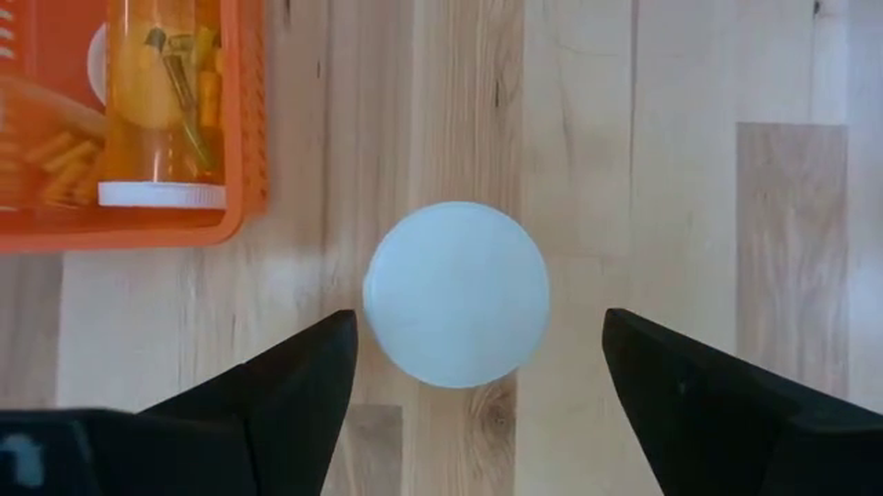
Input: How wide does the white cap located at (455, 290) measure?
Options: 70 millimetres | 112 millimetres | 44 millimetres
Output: 44 millimetres
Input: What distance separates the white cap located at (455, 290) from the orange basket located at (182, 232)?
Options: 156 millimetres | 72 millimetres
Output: 72 millimetres
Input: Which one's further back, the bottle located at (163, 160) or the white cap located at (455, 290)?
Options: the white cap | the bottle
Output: the bottle
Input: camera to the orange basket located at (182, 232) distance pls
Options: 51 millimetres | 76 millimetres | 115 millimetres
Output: 115 millimetres
